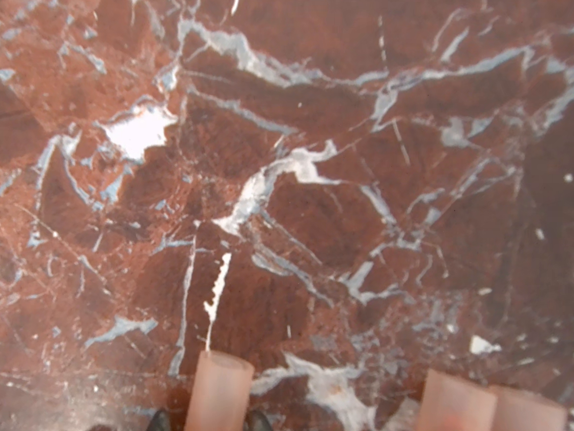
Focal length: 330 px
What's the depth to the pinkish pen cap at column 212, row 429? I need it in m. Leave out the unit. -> 0.083
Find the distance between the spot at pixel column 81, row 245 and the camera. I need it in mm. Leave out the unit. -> 89
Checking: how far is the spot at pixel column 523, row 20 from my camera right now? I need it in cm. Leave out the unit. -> 12.9
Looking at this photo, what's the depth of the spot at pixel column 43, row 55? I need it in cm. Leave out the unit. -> 9.2
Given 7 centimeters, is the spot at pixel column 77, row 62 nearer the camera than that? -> No.
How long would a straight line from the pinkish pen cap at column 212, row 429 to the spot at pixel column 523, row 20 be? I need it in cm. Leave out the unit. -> 14.9
